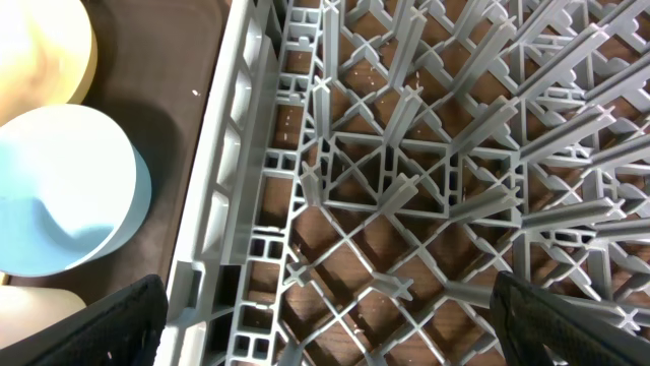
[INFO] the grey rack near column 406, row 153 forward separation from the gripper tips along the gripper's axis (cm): 17.9
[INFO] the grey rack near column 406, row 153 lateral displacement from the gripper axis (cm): 6.7 right
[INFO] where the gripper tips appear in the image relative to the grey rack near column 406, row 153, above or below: below
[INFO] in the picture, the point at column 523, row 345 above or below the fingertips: below
